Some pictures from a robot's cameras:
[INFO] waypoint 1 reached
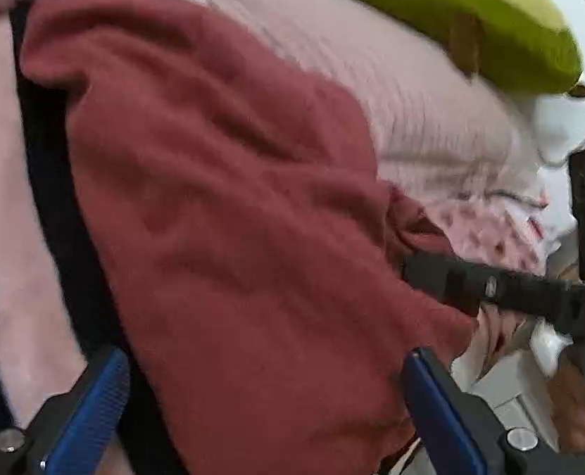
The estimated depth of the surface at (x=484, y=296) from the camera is 0.171 m.
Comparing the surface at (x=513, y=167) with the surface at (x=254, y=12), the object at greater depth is the surface at (x=513, y=167).
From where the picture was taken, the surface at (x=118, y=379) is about 0.105 m away.
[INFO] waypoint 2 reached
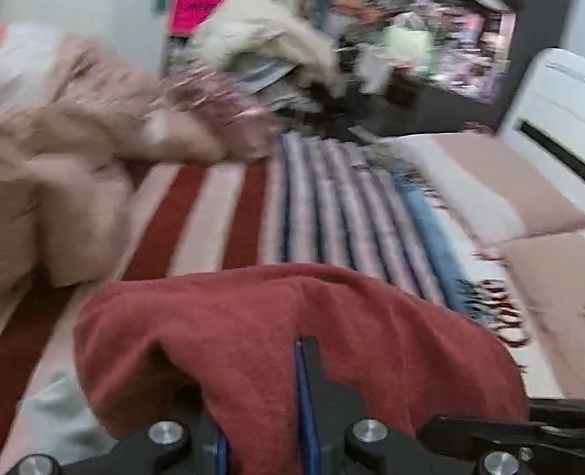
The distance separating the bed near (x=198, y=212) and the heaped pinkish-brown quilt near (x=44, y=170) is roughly 0.483 m.
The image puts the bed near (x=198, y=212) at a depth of 0.913 m.
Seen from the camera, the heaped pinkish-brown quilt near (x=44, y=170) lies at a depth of 0.439 m.
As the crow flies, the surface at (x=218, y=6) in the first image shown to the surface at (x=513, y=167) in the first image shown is 0.405 m.
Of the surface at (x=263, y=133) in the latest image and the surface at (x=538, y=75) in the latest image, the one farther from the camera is the surface at (x=538, y=75) in the latest image.
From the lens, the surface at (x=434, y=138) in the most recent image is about 1.625 m away.
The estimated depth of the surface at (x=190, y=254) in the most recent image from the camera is 0.775 m.
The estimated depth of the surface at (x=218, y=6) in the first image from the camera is 0.411 m.
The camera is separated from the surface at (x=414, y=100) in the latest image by 1.675 m.
